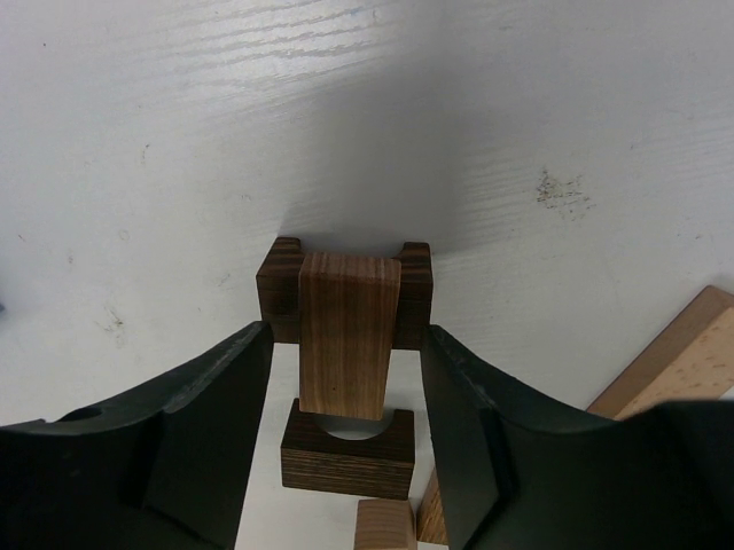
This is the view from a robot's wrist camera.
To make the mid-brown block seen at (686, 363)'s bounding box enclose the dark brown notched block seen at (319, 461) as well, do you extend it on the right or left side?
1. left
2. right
1. left
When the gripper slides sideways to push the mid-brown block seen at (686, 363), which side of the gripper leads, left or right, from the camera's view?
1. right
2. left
1. right
